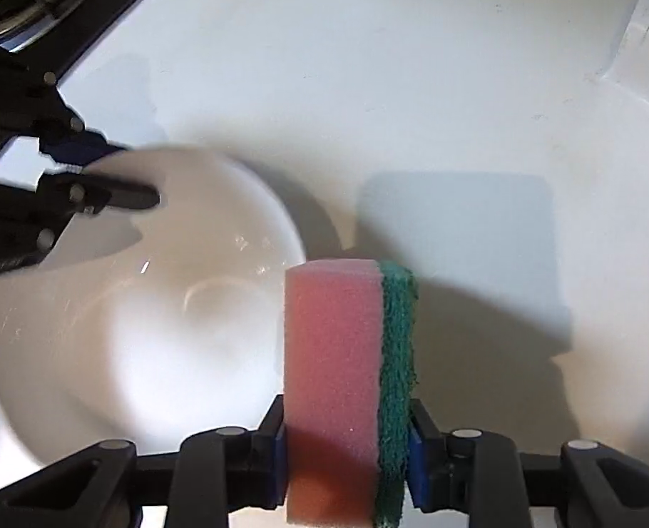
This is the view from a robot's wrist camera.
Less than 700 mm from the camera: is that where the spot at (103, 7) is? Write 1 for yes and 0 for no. 1
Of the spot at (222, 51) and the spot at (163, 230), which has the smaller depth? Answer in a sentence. Pretty sure it's the spot at (163, 230).
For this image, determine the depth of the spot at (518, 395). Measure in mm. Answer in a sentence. It's 242 mm away.
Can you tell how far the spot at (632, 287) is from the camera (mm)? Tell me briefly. About 251 mm.
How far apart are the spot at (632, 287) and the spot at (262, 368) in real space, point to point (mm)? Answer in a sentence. They're about 199 mm apart.
